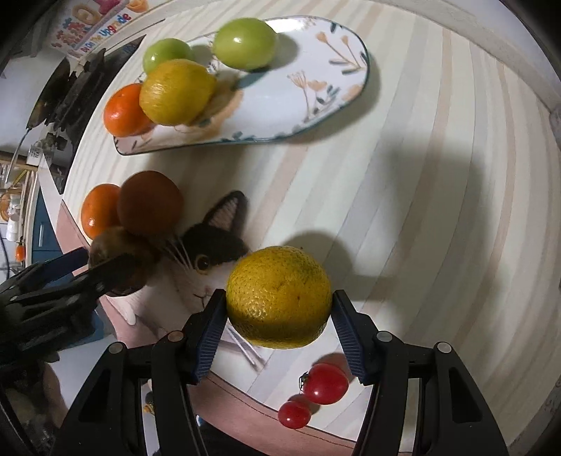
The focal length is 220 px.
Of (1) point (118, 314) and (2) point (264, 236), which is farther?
(1) point (118, 314)

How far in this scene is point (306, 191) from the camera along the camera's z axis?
147 millimetres

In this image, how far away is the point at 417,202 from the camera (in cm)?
12.7

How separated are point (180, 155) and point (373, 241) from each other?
180mm

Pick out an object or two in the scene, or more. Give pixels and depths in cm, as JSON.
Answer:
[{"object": "yellow citrus", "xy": [177, 92], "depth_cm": 12.3}, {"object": "oval plate", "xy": [326, 105], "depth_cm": 12.8}, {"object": "orange fruit", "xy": [124, 111], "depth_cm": 14.3}, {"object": "yellow-green citrus", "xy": [279, 296], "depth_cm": 9.5}, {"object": "table", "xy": [438, 196], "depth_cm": 12.2}]

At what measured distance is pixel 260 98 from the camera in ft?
0.499

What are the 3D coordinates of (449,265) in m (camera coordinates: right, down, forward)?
(0.120, 0.019, 0.118)

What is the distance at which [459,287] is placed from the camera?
11.4 cm

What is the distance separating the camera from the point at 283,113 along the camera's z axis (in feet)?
0.477

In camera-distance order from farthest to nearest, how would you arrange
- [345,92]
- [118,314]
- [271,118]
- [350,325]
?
[118,314]
[271,118]
[345,92]
[350,325]

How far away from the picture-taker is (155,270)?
0.181 metres

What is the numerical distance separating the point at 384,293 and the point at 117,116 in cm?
27.8

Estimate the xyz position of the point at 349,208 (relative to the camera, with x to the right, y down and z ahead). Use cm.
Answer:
(4.7, -2.0, 13.9)

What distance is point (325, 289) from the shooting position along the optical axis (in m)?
0.105

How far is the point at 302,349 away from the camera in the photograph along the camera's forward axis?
143mm

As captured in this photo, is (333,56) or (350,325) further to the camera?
(333,56)

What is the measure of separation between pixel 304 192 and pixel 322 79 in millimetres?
97

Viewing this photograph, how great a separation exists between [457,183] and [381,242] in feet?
0.261
